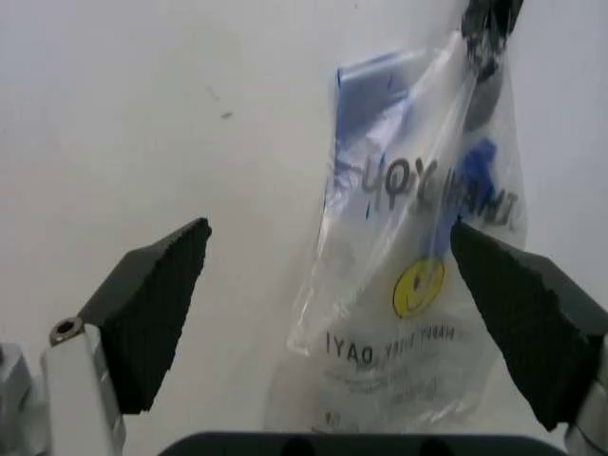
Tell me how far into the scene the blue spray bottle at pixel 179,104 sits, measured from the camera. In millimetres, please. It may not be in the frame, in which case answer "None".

None

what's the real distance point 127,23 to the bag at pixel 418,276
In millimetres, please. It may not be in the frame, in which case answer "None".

327

